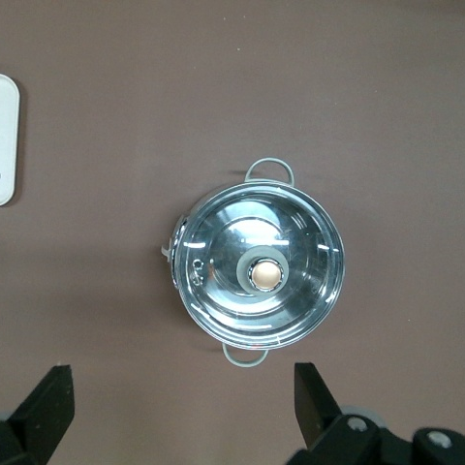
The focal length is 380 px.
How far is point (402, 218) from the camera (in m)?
0.666
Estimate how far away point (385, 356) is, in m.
0.685
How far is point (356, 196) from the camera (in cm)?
66.1
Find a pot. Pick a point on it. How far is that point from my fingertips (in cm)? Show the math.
Where the fingertips would meet: at (183, 370), depth ~ 16.4 cm
Pot: at (258, 273), depth ~ 48.6 cm
Ahead = object depth - fingertip depth = 48.6 - 16.4 = 32.2 cm
Right of the fingertips ~ 7.5 cm
Down from the fingertips ~ -0.9 cm
Total distance = sqrt(ahead**2 + right**2 + down**2) = sqrt(32.2**2 + 7.5**2 + (-0.9)**2) = 33.1 cm
